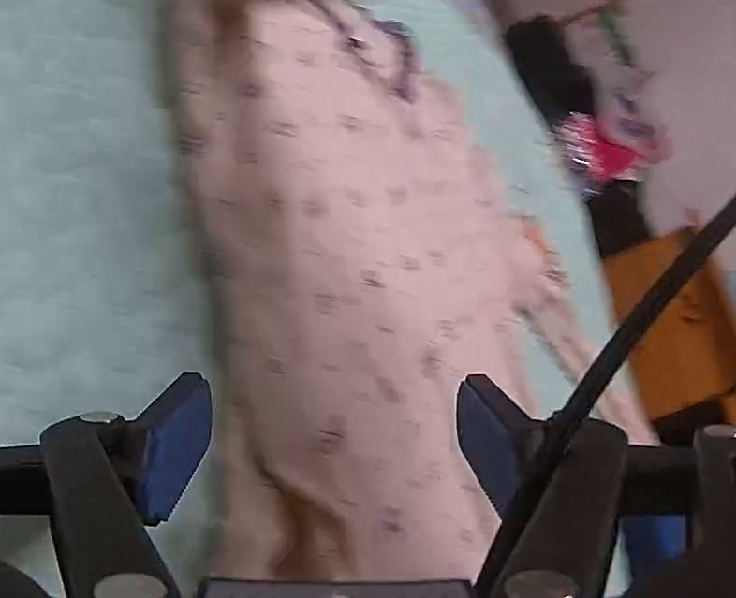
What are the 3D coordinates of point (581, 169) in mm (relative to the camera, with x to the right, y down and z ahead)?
(603, -352, 1869)

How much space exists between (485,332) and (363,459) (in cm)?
20.1

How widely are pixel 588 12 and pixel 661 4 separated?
13.95 inches

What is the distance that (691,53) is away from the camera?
2.19 metres

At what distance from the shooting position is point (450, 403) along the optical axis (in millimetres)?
343

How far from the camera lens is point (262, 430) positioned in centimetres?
21.1

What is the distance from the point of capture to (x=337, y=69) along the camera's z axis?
1.297ft

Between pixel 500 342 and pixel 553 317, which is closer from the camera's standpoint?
pixel 500 342

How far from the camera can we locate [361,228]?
0.34 meters

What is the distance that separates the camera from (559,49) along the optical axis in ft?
5.98

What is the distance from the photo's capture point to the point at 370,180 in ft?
1.22

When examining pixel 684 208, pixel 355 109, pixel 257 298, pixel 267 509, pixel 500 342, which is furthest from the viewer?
pixel 684 208

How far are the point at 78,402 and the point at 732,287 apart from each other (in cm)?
152.9

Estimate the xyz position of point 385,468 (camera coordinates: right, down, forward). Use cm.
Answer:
(0.7, 6.6, 26.5)

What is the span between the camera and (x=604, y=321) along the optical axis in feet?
3.01

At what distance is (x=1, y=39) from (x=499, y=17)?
2743 mm

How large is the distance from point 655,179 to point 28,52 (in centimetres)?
222.3

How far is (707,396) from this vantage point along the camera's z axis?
1383 millimetres

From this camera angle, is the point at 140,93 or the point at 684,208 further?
the point at 684,208

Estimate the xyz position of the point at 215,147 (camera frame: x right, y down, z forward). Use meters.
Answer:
(-0.056, -0.056, 0.250)

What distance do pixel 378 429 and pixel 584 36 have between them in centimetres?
228.6

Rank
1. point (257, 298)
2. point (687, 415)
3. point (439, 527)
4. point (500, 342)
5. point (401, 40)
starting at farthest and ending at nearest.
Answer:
point (687, 415), point (401, 40), point (500, 342), point (439, 527), point (257, 298)

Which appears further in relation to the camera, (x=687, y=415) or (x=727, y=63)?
(x=727, y=63)
